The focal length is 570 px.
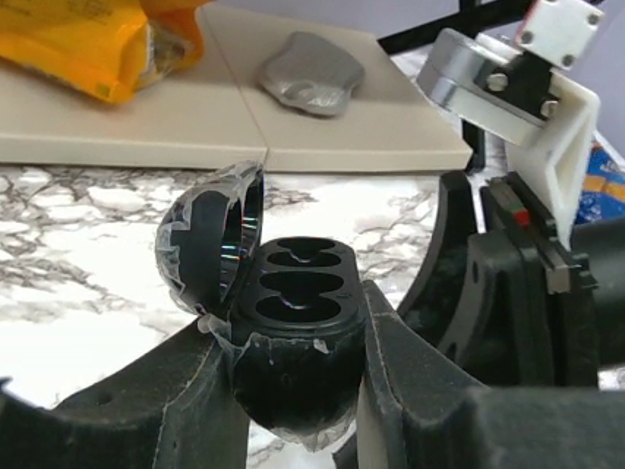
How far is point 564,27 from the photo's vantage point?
160 millimetres

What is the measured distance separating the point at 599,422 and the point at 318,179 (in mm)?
489

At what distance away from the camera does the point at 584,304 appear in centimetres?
17.9

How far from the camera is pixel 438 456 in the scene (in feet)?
0.147

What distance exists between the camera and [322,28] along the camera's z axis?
692mm

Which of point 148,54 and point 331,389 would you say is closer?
point 331,389

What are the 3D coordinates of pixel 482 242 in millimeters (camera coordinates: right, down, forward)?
(55, 3, 185)

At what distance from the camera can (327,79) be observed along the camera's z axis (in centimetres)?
56.1

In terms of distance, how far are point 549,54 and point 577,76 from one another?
2.985 ft

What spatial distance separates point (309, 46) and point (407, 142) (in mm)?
152

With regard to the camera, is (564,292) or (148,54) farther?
(148,54)

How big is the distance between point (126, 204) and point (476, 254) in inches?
11.71

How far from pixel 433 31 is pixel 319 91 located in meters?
0.191

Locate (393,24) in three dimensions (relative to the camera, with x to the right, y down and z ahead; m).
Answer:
(0.108, -0.283, 0.759)

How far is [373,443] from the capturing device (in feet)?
0.268

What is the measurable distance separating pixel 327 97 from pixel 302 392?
0.471 m

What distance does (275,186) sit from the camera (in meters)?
0.491

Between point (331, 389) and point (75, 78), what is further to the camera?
point (75, 78)

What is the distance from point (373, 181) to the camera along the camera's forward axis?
548mm

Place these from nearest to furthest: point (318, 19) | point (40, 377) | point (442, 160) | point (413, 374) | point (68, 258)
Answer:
point (413, 374) < point (40, 377) < point (68, 258) < point (442, 160) < point (318, 19)

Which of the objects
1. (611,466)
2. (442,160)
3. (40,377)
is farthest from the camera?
(442,160)

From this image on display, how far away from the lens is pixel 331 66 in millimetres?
587

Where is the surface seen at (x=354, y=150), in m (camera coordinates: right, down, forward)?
(0.039, -0.077, 0.520)
